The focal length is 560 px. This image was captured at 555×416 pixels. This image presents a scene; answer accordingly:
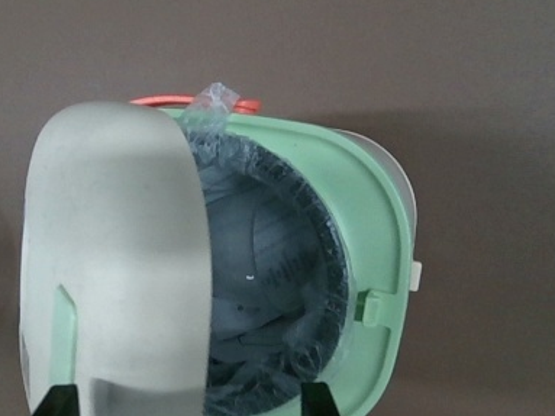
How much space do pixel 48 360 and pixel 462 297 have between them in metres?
0.308

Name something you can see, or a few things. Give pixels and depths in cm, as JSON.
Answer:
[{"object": "grey pot", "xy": [274, 287], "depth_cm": 24.5}, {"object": "raised lid", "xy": [115, 315], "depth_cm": 14.2}]

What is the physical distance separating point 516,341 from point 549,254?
65mm

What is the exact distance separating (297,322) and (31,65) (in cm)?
38.5

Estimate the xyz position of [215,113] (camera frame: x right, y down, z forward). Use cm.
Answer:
(-2.9, -4.3, 25.4)

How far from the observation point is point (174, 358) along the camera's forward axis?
141mm

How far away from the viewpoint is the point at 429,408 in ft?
1.388

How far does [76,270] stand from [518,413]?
360mm

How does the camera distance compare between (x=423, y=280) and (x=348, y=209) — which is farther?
(x=423, y=280)

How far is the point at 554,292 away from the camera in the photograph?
391mm

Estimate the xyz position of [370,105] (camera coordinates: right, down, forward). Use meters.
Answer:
(0.066, -0.075, 0.411)

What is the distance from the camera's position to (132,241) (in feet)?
0.464

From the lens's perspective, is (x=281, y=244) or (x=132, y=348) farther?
(x=281, y=244)

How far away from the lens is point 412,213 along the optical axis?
0.359 meters

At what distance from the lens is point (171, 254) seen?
0.461 ft

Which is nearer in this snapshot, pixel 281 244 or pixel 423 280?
pixel 281 244

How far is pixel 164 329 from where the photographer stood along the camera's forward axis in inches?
5.51

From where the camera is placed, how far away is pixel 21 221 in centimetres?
51.5
